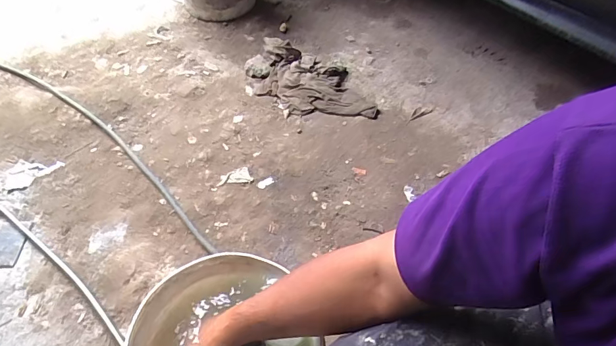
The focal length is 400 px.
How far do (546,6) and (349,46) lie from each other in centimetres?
58.7

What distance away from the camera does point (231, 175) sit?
1011mm

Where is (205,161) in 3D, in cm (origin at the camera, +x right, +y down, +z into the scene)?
(-26.2, -3.0, 103.4)

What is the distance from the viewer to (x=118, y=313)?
78.2cm

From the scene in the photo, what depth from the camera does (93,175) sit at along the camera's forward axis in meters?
1.015

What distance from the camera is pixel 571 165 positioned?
0.229 meters

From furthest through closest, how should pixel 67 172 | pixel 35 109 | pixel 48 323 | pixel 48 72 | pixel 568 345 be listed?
pixel 48 72, pixel 35 109, pixel 67 172, pixel 48 323, pixel 568 345

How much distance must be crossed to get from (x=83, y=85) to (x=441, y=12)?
3.991 feet

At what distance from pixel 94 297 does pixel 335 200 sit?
55.7 cm

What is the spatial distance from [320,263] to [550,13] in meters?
0.829

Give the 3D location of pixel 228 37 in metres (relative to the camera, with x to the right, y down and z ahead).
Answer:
(-0.269, -0.455, 1.359)

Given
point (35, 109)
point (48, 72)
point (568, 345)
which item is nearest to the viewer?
point (568, 345)

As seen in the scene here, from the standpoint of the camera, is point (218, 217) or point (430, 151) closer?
point (218, 217)

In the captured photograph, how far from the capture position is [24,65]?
1.264 m

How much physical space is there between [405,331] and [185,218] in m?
0.630

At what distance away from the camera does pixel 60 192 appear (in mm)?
976

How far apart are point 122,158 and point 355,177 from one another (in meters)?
0.605

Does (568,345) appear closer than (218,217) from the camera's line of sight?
Yes

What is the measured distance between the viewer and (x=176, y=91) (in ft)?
3.911

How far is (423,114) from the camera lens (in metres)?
1.150

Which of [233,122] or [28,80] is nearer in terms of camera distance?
[233,122]

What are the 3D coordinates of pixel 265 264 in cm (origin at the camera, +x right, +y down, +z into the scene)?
(-6.4, 13.8, 60.9)

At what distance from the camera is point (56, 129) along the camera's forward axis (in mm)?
1106
